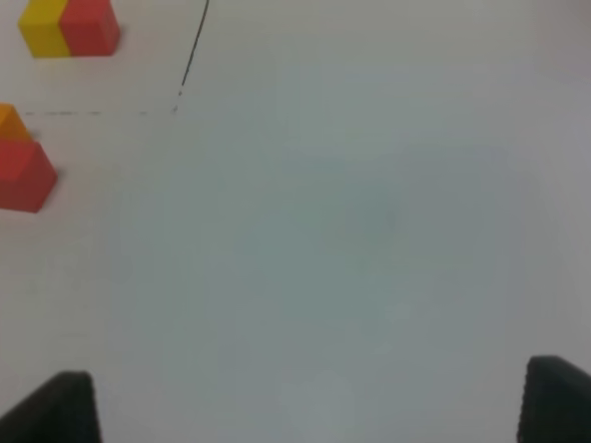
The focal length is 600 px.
Q1. Is the red cube at <14, 175> still farther away than 700 millimeters along the line the tool tip is pointing?
A1. No.

Q2. What left-right shift would put the TCP in line with the red cube at <14, 175>, in millimetres? Leave out the unit. Use signs: + is left.
A2. +199

